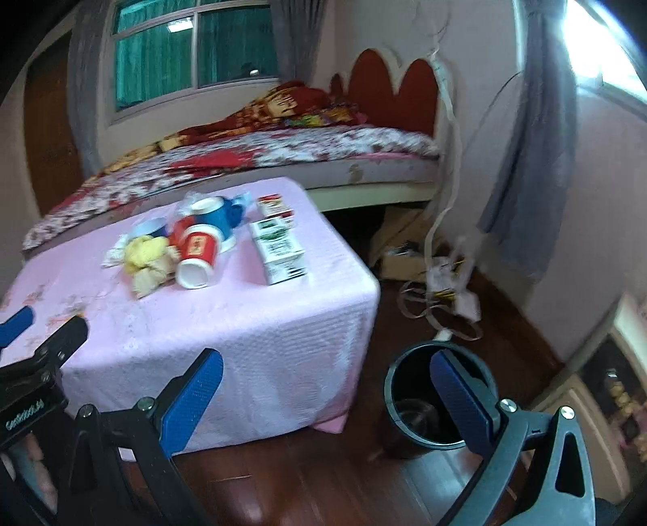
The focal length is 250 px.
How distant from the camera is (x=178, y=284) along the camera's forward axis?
1.122ft

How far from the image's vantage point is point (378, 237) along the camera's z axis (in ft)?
3.699

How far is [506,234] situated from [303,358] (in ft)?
2.357

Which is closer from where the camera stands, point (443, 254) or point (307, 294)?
point (307, 294)

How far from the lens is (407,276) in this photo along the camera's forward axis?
984 millimetres

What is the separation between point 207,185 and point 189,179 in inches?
2.55

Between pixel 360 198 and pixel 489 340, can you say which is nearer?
pixel 489 340

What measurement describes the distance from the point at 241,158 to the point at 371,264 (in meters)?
0.669

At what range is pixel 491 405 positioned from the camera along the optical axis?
6.6cm

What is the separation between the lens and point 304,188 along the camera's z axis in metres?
0.827

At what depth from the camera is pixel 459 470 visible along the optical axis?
17.14 inches

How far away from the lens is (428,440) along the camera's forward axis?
1.066ft

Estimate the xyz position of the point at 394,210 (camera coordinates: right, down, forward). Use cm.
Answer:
(32.6, -32.4, 110.9)

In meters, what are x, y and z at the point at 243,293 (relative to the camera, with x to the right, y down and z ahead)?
(-0.112, 0.019, 0.325)

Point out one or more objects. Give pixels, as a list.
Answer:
- black bin [394, 389]

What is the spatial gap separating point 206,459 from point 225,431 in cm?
17.1

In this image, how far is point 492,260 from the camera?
2.870ft
